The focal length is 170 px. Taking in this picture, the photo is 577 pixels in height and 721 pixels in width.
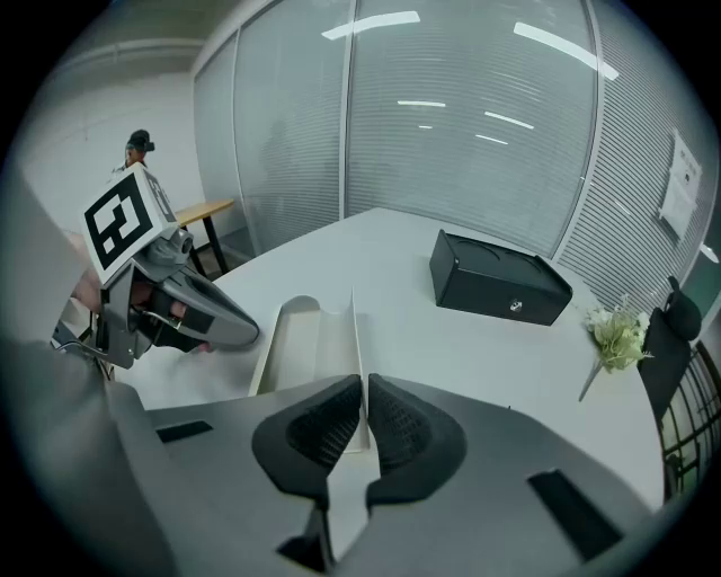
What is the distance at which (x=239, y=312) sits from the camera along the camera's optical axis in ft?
0.54

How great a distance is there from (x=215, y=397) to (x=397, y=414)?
18.8cm

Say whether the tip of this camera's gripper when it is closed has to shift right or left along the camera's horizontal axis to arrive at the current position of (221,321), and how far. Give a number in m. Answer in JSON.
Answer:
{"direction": "left", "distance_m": 0.118}

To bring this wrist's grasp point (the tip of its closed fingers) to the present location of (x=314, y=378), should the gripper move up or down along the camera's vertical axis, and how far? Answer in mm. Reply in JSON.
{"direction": "down", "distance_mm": 37}

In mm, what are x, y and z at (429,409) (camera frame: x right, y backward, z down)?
(28, -61, 50)

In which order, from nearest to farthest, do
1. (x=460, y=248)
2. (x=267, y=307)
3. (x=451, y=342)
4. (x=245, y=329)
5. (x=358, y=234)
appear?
(x=245, y=329) < (x=451, y=342) < (x=267, y=307) < (x=460, y=248) < (x=358, y=234)

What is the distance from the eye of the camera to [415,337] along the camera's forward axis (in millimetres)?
213

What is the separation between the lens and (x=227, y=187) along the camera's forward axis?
127.8cm

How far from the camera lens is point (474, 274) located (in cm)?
21.2

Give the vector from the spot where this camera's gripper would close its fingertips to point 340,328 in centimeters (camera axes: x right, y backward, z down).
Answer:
(-2.1, -11.3, -0.5)

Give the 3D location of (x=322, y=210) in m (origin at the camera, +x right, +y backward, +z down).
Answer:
(-0.253, -1.024, -0.524)

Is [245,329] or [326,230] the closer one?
[245,329]

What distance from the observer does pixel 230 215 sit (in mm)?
1473

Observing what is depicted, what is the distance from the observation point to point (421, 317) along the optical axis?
0.792 feet

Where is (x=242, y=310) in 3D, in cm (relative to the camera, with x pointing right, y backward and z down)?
(-13.7, -17.3, 2.2)

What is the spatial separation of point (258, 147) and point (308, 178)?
0.56 meters

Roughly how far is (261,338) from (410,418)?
0.20 meters

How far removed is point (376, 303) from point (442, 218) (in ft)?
2.31

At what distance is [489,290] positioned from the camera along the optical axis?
21.9 centimetres

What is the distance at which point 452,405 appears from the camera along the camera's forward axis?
0.06 m

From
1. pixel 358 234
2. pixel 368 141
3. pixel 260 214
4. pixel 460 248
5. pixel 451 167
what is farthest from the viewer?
pixel 260 214

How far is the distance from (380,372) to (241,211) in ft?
6.20

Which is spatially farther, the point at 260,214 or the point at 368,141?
the point at 260,214

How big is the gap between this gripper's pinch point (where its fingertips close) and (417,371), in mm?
104

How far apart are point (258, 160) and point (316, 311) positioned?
1466mm

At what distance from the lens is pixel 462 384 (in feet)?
0.53

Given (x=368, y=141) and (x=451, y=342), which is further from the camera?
(x=368, y=141)
